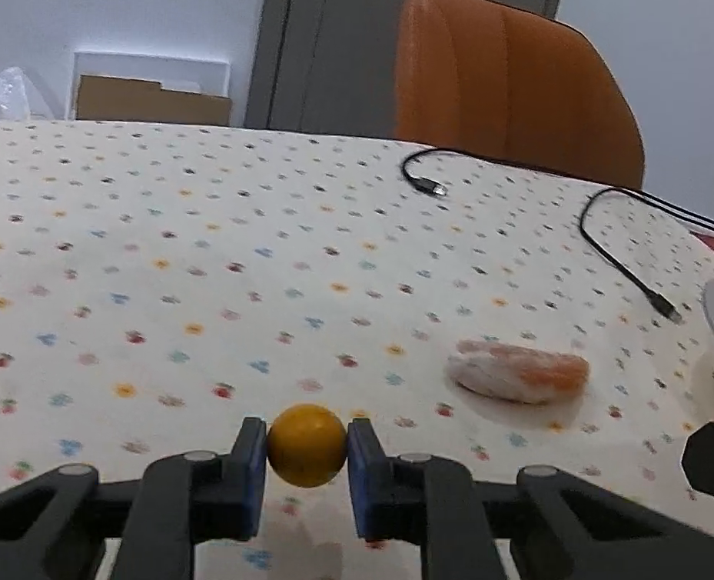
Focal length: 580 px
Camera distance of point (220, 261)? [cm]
28.4 cm
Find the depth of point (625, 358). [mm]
294 mm
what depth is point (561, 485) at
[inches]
3.6 in
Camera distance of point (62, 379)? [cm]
19.3 cm
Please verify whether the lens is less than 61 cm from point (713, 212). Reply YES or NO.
NO
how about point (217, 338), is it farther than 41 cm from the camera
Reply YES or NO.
NO
